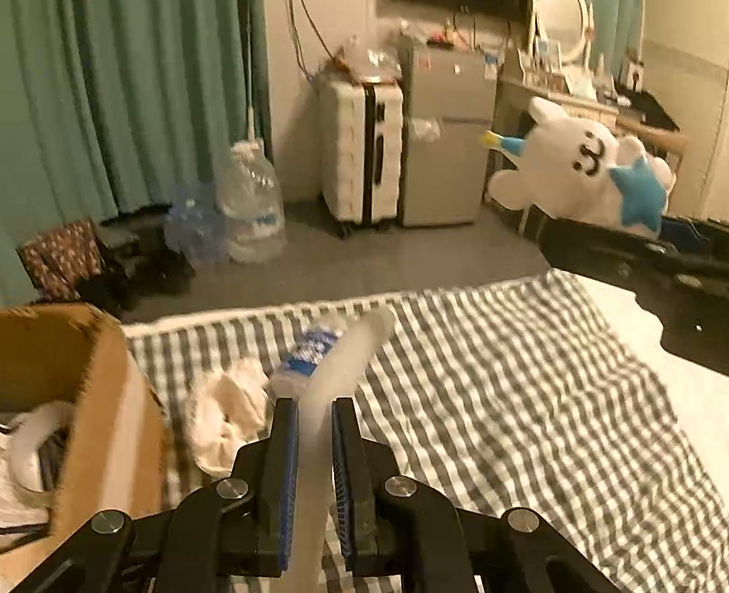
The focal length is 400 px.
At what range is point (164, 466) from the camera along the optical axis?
278mm

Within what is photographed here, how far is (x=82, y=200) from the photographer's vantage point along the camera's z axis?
58.40 inches

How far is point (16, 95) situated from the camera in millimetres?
893

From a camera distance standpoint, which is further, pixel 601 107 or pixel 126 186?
pixel 126 186

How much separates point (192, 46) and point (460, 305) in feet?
5.503

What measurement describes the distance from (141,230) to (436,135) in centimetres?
136.0

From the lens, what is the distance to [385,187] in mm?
1596

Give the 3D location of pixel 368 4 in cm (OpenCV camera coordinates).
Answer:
(6.5, -128.4, 144.0)

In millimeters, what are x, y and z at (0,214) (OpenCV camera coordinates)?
(-1171, -287, 895)

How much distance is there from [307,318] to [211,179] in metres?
1.658

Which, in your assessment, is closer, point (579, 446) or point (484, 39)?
point (579, 446)

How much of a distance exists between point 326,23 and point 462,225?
3.622 ft

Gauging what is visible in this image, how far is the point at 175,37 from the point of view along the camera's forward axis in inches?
53.55

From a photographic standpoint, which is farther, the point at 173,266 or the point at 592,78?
the point at 592,78

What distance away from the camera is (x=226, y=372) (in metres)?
0.280

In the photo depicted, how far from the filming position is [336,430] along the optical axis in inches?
4.16

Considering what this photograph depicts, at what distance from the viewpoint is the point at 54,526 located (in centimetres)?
11.3

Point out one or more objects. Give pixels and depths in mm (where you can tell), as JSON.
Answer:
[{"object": "long white strip", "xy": [327, 403]}, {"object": "checked cloth", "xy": [490, 417], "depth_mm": 341}, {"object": "water bottle", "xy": [310, 351]}, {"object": "small fridge", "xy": [448, 135], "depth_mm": 1514}, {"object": "white suitcase", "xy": [359, 148], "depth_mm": 1462}, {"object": "crumpled white cloth", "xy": [228, 410], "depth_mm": 288}]
